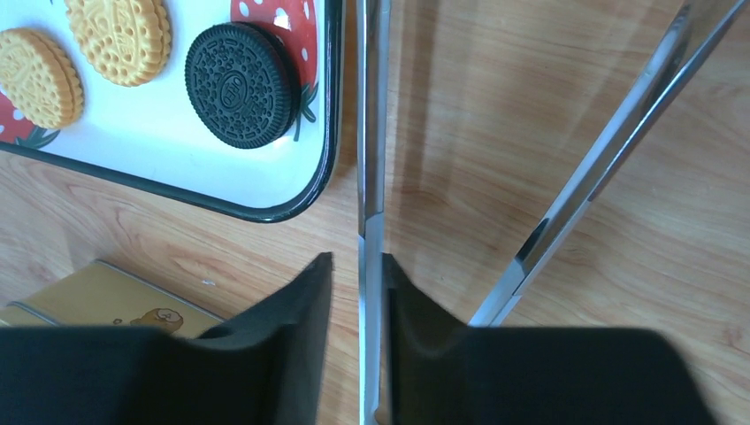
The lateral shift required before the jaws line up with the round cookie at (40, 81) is 156 mm to the left.
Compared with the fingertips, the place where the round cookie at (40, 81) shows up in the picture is higher.
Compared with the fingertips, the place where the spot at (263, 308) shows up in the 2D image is lower.
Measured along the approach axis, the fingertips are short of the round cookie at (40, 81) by 84 mm.
